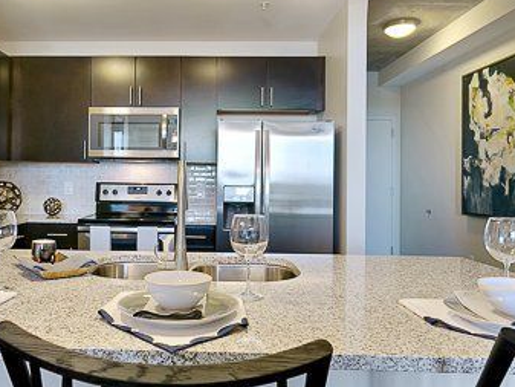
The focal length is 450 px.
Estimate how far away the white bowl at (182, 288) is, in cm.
91.1
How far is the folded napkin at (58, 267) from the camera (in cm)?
143.9
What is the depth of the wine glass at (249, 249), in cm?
123.1
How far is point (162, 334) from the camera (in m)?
0.85
